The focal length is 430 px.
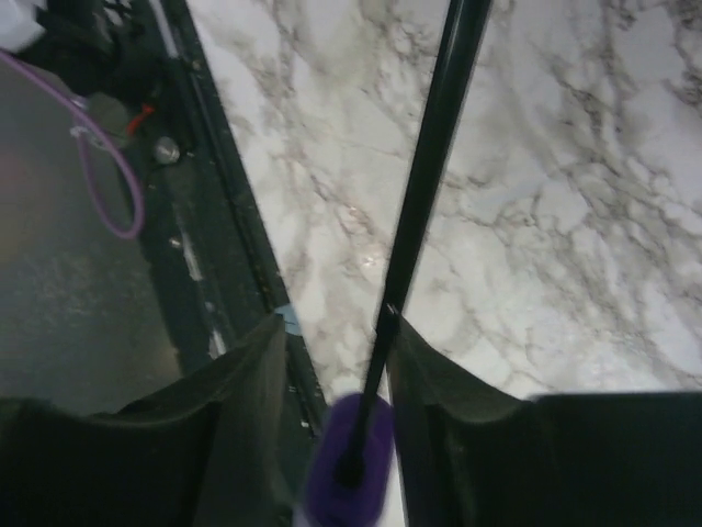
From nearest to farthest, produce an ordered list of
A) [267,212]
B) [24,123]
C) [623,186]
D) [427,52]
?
[623,186] < [427,52] < [267,212] < [24,123]

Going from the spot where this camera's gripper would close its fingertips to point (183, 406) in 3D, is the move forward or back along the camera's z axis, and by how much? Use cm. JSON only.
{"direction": "back", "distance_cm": 7.6}

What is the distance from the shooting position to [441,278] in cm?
37.9

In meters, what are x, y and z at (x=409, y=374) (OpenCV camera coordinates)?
(0.012, 0.023, 0.093)

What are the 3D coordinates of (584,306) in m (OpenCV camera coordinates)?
(0.184, 0.033, 0.342)

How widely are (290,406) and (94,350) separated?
10.34 inches

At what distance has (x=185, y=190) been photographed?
0.469 metres

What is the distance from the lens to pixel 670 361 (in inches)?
12.68

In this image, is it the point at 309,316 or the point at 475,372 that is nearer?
the point at 475,372

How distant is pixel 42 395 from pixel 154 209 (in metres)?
0.292

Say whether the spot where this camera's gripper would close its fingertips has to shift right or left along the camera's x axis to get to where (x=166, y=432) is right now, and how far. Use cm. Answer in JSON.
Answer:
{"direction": "left", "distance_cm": 1.7}

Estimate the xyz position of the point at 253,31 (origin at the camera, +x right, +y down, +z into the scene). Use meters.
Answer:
(-0.104, -0.243, 0.443)

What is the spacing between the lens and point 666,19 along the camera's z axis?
32.4 centimetres

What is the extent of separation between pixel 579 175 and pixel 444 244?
120 millimetres

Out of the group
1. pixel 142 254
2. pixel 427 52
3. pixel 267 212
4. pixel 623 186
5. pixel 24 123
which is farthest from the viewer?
pixel 24 123

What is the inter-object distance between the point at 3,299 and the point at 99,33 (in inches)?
15.57

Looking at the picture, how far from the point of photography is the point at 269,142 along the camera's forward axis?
43.7cm

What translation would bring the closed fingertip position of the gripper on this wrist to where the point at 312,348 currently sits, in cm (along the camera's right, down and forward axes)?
(-3.5, 6.1, 27.1)

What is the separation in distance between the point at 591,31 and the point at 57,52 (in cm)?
44.2

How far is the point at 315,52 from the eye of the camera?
0.420 m

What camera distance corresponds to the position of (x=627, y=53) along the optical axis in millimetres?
332

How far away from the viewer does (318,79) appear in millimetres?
419

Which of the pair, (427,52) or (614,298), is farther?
(427,52)

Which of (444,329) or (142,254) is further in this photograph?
(142,254)

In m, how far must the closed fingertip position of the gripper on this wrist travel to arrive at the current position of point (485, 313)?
0.249

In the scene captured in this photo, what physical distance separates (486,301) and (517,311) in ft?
0.085

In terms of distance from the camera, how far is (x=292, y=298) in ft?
1.402
